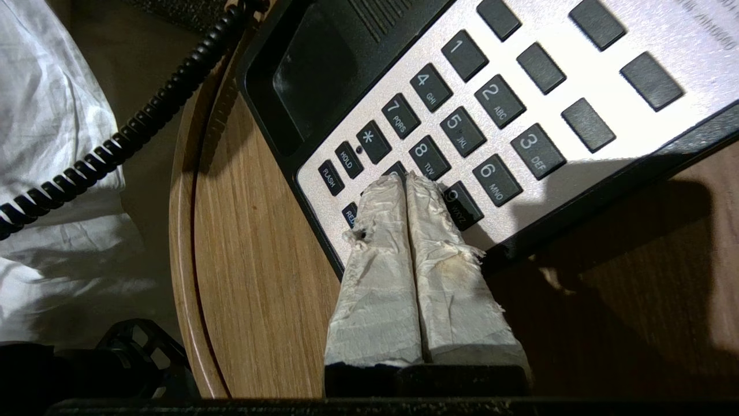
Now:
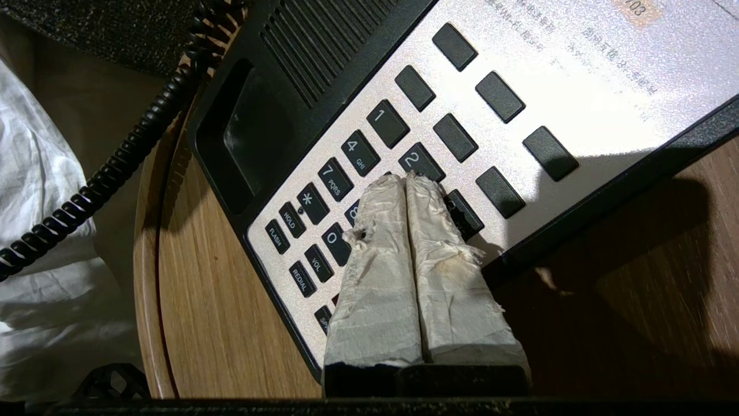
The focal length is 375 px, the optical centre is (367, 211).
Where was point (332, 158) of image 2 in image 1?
[399, 94]
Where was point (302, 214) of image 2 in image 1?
[361, 153]
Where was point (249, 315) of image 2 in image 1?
[287, 264]
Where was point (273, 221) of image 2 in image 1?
[328, 161]
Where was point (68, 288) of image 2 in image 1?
[96, 240]
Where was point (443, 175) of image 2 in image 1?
[523, 108]
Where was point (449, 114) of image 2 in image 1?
[535, 43]
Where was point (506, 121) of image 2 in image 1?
[599, 49]
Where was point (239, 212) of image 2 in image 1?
[289, 153]
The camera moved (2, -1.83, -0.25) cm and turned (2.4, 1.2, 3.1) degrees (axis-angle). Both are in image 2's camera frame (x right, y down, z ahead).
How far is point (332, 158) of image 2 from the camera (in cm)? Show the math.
Same point in image 1: (399, 94)
Lens distortion: small
Without the rotation = (399, 94) rotated by (-2.4, -1.2, -3.1) degrees = (385, 110)
Disparity in x = 385 − 332 = 53 px
Pixels from centre = 385 − 367 = 18 px
Depth = (focal length × move right − pixels from centre × move ahead) ÷ disparity = (375 × 2 − 18 × (-0.25)) ÷ 53 = (750 − (-4.5)) ÷ 53 = 754.5 ÷ 53 = 14.2 cm
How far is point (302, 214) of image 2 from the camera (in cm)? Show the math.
Same point in image 1: (361, 153)
Lens distortion: small
Without the rotation = (361, 153) rotated by (-2.4, -1.2, -3.1) degrees = (351, 170)
Disparity in x = 351 − 302 = 49 px
Pixels from centre = 351 − 367 = -16 px
Depth = (focal length × move right − pixels from centre × move ahead) ÷ disparity = (375 × 2 − (-16) × (-0.25)) ÷ 49 = (750 − 4) ÷ 49 = 746 ÷ 49 = 15.2 cm
